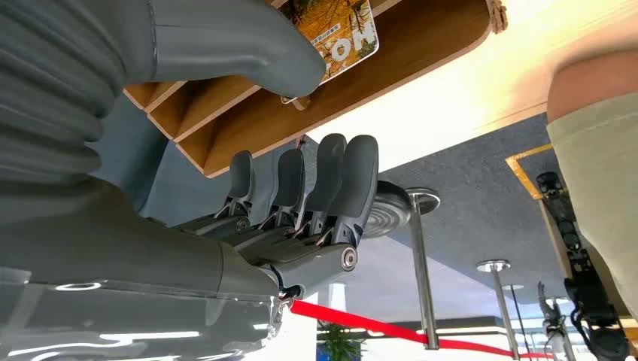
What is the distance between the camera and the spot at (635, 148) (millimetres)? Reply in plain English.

The spot at (635, 148) is at a depth of 180 millimetres.

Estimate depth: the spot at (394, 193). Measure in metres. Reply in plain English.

From the lens, the spot at (394, 193) is about 0.550 metres away.

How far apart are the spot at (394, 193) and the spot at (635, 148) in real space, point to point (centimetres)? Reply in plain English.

The distance separating the spot at (394, 193) and the spot at (635, 148) is roughly 37.5 centimetres.

